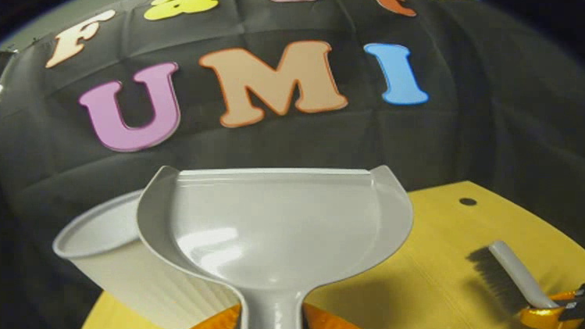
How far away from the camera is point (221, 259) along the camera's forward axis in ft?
0.497

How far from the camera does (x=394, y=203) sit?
0.166 meters

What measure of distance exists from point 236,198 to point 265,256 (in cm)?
5.9

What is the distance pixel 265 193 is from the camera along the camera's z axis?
193 millimetres

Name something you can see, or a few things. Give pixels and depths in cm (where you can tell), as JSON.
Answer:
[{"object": "white ribbed garbage bin", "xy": [124, 272]}, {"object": "black cloth wall", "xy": [480, 115]}, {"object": "broom", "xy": [511, 276]}, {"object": "grey dustpan", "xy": [276, 229], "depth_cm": 17.0}]

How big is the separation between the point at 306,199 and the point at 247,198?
0.153 feet

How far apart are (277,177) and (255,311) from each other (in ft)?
0.402

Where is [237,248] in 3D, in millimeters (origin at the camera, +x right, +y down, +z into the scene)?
(-38, 65, 159)

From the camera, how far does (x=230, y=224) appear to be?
6.78 inches

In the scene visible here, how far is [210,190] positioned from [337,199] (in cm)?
10.3

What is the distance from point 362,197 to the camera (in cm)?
19.0

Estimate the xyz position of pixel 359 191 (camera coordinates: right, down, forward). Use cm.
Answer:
(5.5, 2.3, 19.5)

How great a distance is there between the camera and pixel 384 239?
0.490ft

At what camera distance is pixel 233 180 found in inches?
7.91

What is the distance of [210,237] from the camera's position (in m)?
0.164
